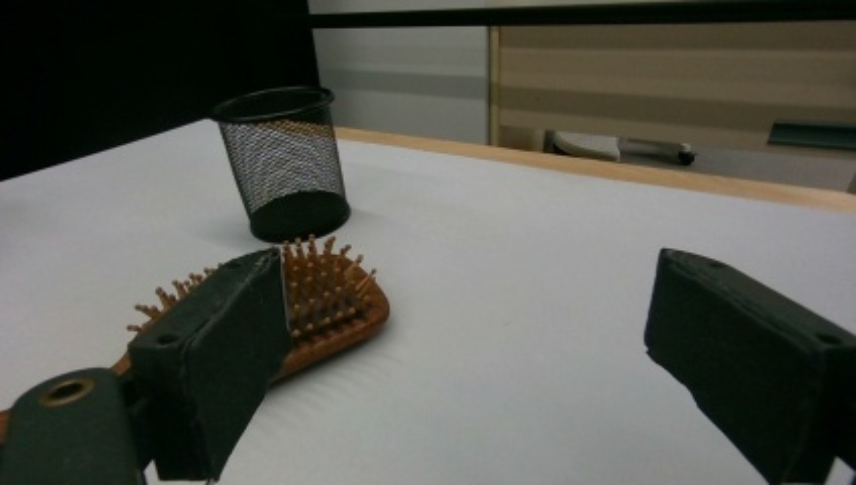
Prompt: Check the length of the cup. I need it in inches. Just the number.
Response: 4.8

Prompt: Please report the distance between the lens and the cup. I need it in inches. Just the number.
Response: 11.7

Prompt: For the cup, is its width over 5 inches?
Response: no

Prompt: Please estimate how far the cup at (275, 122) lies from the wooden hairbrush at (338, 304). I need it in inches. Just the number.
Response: 5.6

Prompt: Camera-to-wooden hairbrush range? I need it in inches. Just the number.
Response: 9.2

